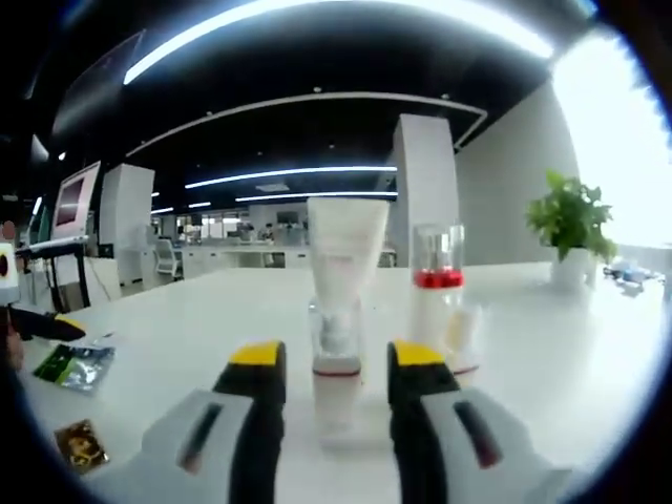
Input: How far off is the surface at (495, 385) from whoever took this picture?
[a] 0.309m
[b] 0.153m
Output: [b] 0.153m
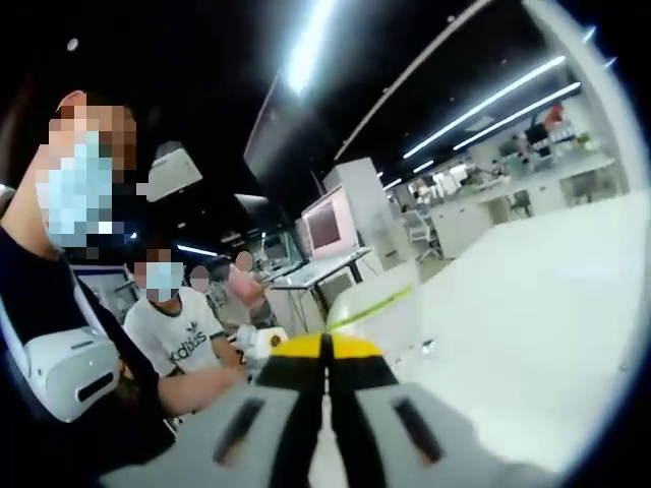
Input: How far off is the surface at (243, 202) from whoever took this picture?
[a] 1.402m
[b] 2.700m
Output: [a] 1.402m
